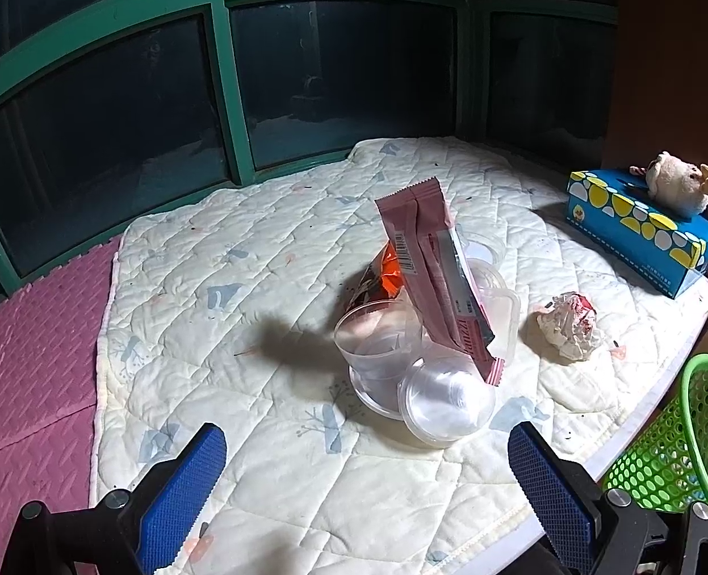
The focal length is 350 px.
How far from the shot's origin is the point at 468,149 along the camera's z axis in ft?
2.44

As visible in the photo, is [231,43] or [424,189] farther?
[231,43]

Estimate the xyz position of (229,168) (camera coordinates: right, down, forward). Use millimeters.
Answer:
(-261, -256, 678)

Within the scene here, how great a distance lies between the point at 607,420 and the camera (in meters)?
0.21

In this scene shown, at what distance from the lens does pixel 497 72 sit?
0.75 metres

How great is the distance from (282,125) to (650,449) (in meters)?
0.86

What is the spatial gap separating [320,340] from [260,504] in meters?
0.16

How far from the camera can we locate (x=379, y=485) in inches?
7.95

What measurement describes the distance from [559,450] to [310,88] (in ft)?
2.48

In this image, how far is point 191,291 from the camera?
0.40 metres

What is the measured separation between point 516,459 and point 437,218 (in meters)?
0.13

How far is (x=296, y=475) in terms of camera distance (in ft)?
0.69

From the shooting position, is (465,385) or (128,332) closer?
(465,385)

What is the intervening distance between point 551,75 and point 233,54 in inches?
27.00

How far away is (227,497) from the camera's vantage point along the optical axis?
0.20m

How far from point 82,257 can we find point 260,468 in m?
0.60

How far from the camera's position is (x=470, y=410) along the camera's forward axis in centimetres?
22.0

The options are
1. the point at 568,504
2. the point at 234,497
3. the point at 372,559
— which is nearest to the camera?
the point at 568,504

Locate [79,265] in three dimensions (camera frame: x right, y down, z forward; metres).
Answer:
(-0.519, -0.059, 0.512)

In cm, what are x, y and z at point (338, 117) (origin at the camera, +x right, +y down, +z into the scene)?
(-3.8, -39.0, 73.1)

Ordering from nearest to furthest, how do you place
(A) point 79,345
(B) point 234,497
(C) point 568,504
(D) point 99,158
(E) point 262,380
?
(C) point 568,504 → (B) point 234,497 → (E) point 262,380 → (A) point 79,345 → (D) point 99,158

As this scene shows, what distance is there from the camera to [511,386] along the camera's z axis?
253 mm
